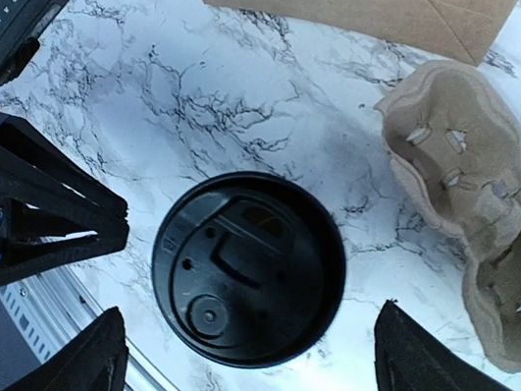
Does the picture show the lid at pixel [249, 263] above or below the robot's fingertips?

above

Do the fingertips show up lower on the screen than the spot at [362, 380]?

no

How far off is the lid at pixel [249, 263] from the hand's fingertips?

4cm

